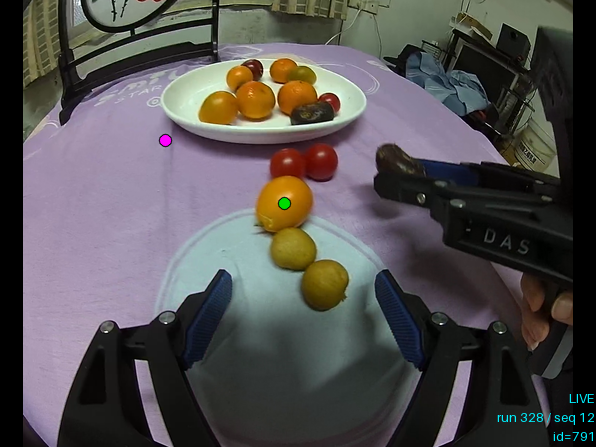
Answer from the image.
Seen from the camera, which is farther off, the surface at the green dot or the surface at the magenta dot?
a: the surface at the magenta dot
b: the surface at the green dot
a
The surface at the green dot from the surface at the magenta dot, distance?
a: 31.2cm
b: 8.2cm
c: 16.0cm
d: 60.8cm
c
